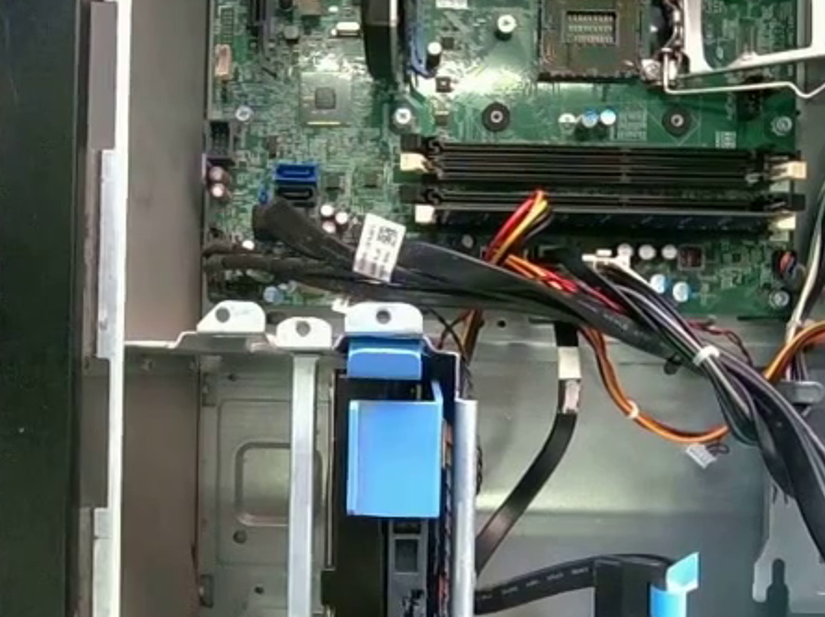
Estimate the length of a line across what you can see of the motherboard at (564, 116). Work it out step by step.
Actual size: about 24.3 cm
Endpoints: (210, 116), (796, 116)
Size in pixels = 796 - 210 = 586 px
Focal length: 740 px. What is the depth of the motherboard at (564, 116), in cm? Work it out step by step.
Depth = focal length * actual size / size in pixels = 740 * 24.3 / 586 = 30.7 cm
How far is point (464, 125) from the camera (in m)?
0.305
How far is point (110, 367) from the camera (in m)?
0.156
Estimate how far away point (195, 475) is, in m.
0.312
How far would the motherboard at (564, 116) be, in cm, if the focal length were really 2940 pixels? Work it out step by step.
Depth = focal length * actual size / size in pixels = 2940 * 24.3 / 586 = 121.9 cm
